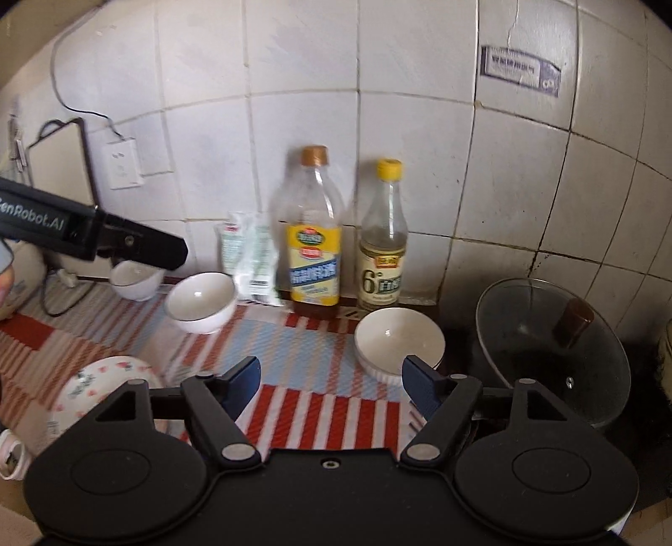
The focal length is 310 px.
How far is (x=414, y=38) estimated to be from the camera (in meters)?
0.28

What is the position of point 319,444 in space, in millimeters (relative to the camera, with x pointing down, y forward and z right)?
(177, 335, -13)

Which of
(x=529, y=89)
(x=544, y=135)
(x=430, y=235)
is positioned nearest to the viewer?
(x=529, y=89)

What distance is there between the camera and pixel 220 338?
1.523 feet

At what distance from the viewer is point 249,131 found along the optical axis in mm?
395

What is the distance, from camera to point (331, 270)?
0.44 m

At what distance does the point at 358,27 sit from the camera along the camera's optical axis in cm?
28.4

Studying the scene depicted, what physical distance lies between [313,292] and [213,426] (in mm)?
400

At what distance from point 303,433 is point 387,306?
21.9cm

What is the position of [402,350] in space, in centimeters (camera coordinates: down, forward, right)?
(7.8, 41.4, 9.7)

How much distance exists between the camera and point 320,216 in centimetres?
40.7

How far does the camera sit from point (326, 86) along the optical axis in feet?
1.12

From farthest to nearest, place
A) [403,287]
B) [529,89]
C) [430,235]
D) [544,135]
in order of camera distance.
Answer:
[403,287] → [430,235] → [544,135] → [529,89]

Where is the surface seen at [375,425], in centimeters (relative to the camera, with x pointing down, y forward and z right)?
(16.2, 35.5, 5.4)

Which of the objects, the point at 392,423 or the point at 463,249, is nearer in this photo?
the point at 392,423

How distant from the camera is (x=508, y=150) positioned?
34.7 centimetres

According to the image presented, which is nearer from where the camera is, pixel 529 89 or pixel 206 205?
pixel 529 89

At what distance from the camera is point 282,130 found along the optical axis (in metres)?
0.39

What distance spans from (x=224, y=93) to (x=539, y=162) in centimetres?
45.8

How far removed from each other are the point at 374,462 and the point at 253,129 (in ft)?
1.46

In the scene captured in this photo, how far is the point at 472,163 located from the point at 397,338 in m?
0.27

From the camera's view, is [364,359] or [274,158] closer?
[364,359]

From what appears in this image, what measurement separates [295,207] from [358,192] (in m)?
0.10
